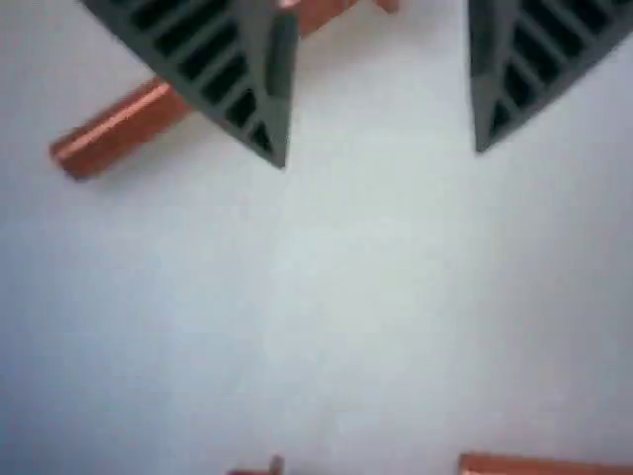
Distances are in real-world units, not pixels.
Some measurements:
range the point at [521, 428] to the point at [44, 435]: 22.9 centimeters
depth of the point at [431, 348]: 20.1 centimeters
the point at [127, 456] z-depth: 21.9 centimeters
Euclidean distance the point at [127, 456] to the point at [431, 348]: 15.6 centimeters
